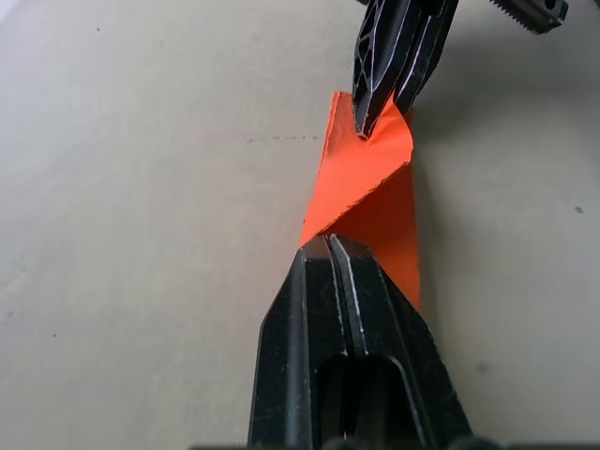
Q1. farther from camera: the spot at pixel (217, 319) than the spot at pixel (417, 224)? (yes/no)
A1. No

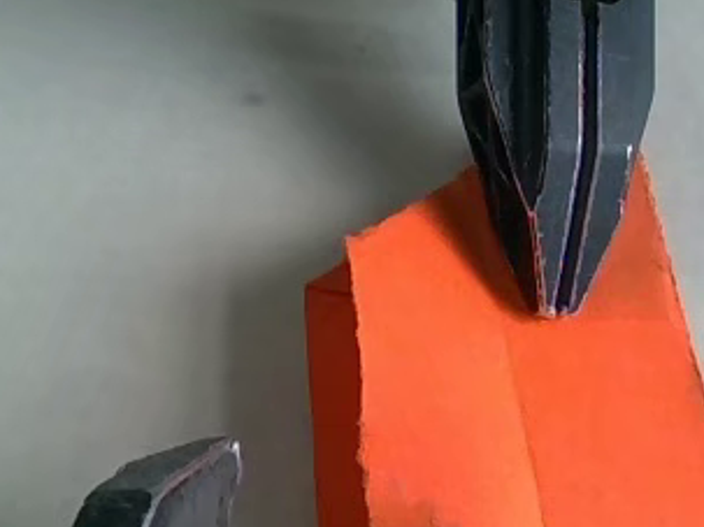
Q2. farther from camera: the spot at pixel (410, 467) than the spot at pixel (561, 230)? (yes/no)
A2. No

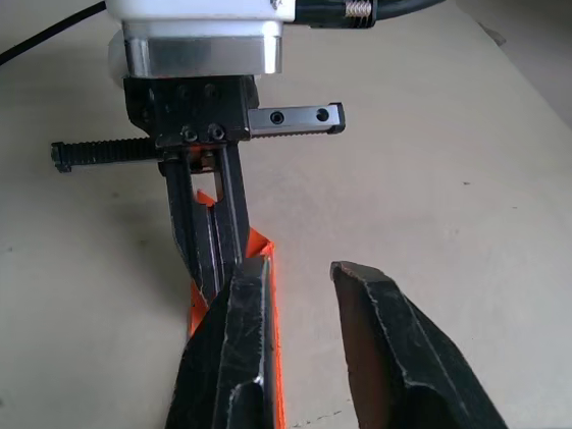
Q3. farther from camera: the spot at pixel (160, 111) than the spot at pixel (90, 247)? (yes/no)
A3. No

